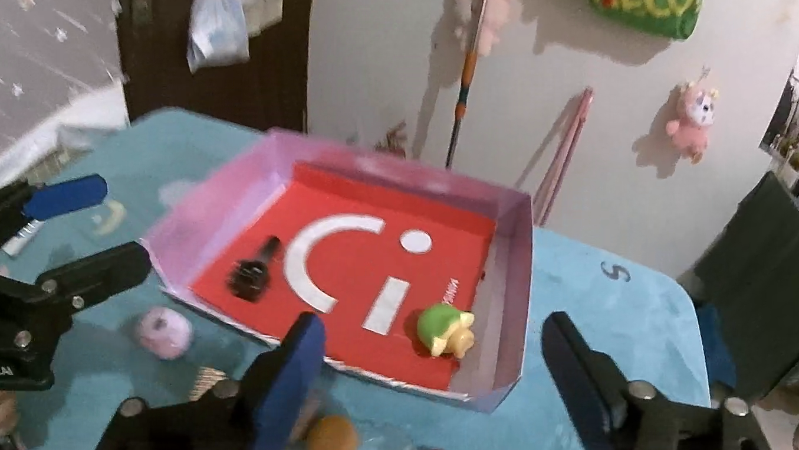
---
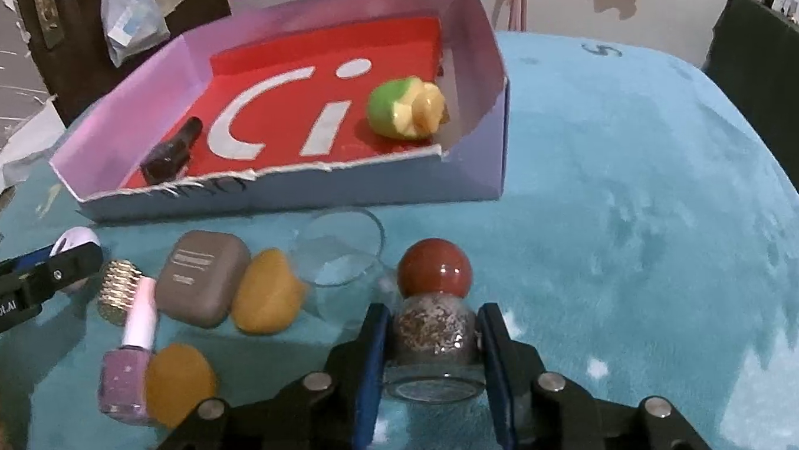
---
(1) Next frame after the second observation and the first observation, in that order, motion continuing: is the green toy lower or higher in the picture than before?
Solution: lower
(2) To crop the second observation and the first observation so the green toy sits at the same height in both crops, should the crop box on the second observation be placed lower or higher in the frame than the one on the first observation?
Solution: higher
